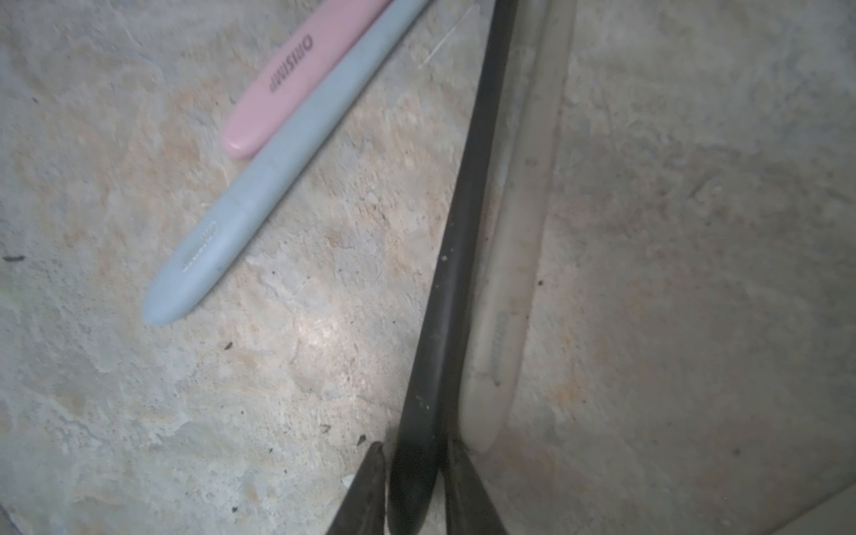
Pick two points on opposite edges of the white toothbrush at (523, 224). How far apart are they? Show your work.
Actual size: about 1.5 cm
Opposite edges: (496, 220), (543, 228)
Size in the image = sqrt((543 - 496)^2 + (228 - 220)^2) = 48 px
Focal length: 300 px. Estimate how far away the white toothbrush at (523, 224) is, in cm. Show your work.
Depth = focal length * actual size / size in the image = 300 * 1.5 / 48 = 9.4 cm
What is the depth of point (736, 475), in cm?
8.9
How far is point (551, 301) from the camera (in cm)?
9.5
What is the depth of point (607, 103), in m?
0.09
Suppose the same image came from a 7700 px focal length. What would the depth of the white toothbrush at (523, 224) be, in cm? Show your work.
Depth = focal length * actual size / size in the image = 7700 * 1.5 / 48 = 240.6 cm
